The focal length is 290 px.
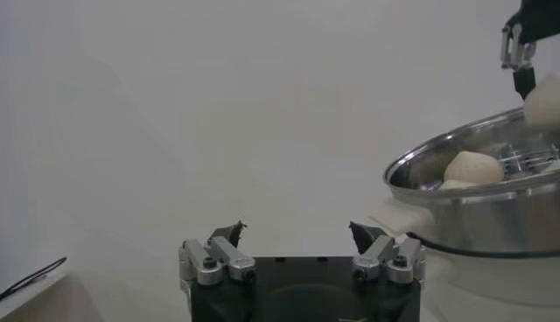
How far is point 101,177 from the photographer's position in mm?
593

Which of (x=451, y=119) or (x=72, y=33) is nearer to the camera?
(x=72, y=33)

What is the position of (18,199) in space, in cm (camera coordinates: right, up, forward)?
(-53.4, -7.6, 57.9)

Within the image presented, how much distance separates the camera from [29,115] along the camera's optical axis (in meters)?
0.562

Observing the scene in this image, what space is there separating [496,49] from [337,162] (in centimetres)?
42.7

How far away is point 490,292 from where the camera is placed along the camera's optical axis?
0.958ft

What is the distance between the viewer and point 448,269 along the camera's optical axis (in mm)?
307

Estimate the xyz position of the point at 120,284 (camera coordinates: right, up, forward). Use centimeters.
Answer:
(-35.6, -27.0, 63.0)

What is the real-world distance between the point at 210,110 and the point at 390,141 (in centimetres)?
40.0

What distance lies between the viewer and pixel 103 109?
0.577 metres

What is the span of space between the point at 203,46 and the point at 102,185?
13.91 inches

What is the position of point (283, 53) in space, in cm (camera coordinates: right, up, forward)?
(0.4, 22.4, 59.4)

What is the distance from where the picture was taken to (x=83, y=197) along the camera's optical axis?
23.38 inches

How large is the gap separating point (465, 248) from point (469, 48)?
52.3 centimetres

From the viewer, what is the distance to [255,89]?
0.601m

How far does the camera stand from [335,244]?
2.230 ft

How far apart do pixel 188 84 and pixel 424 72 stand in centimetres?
50.5

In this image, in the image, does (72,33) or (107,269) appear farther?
(107,269)

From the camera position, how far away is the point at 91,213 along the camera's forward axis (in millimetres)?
600

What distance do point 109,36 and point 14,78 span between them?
19.7 cm
